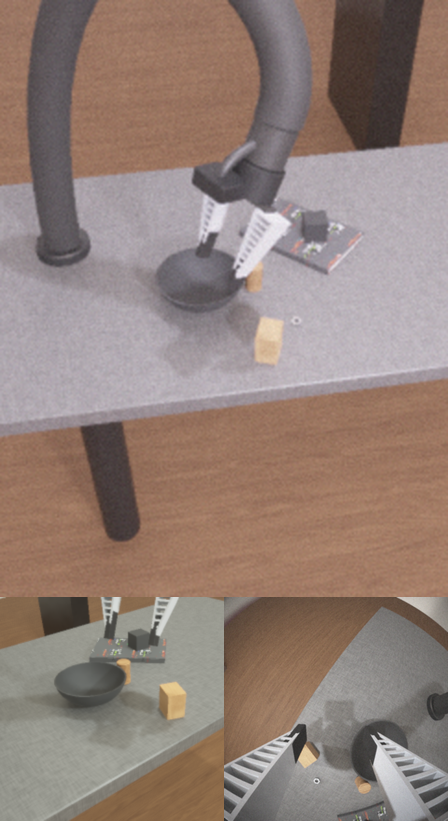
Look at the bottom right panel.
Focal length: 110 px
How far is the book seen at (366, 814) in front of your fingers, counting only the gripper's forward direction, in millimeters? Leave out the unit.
22
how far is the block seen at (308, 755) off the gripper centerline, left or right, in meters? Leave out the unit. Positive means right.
-0.052
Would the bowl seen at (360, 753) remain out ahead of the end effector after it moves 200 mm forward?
no
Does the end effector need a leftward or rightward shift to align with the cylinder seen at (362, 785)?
right
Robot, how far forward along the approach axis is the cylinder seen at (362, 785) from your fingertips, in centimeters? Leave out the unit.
3.9
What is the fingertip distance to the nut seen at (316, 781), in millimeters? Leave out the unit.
186
